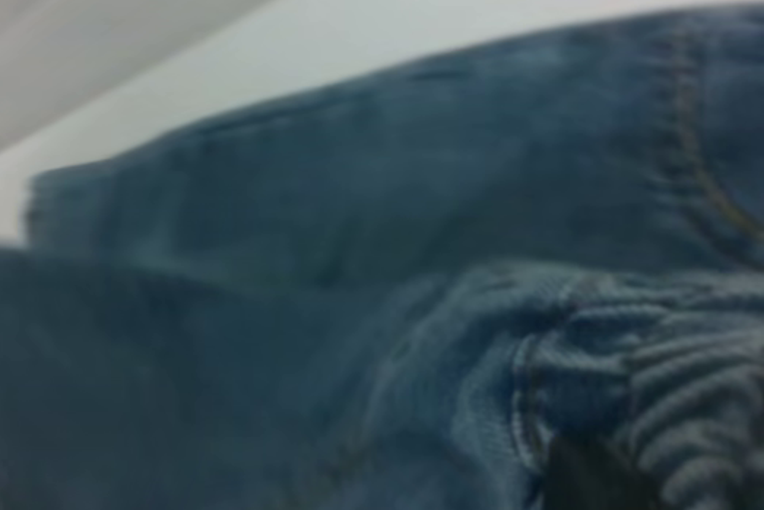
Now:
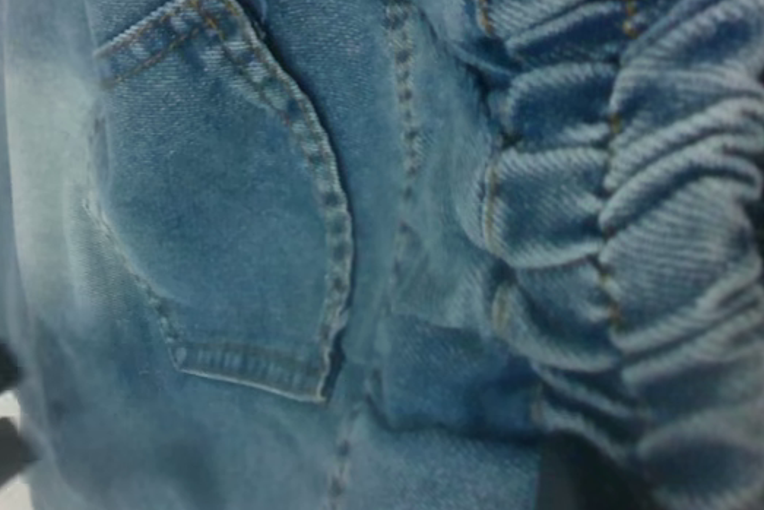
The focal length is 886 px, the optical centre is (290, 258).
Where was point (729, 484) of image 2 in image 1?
on the gripper
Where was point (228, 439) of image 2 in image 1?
[386, 471]
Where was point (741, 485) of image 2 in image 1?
on the gripper
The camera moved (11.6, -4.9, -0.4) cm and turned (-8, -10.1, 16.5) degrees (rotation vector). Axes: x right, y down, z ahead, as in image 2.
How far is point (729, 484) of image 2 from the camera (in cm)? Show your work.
Same point in image 1: it moves with the camera, so can't triangulate
Depth ≈ 10.2 cm
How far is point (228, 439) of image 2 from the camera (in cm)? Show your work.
Same point in image 1: (386, 471)
Lens distortion: small
Without the rotation = (386, 471) rotated by (8, 10.1, -16.5) degrees = (584, 292)
Shift in x = 584 - 228 = 356 px
Pixels from centre = 584 - 290 = 294 px
Depth = (focal length * move right - pixels from centre * move ahead) / shift = (886 * 11.6 - 294 * (-0.4)) / 356 = (10277.6 - (-117.6)) / 356 = 10395.2 / 356 = 29.2 cm
